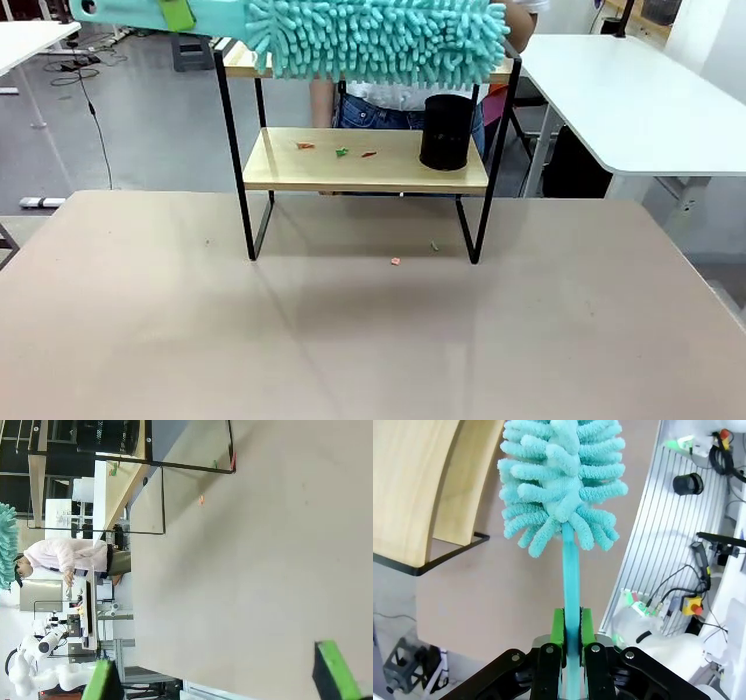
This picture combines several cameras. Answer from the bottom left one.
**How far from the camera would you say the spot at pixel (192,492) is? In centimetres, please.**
78.5

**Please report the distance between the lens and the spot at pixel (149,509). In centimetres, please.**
112.2

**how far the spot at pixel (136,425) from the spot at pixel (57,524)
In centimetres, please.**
478.3

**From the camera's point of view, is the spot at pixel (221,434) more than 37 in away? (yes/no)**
No

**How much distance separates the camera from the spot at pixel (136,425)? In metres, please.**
0.602

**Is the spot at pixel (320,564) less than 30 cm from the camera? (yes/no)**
No

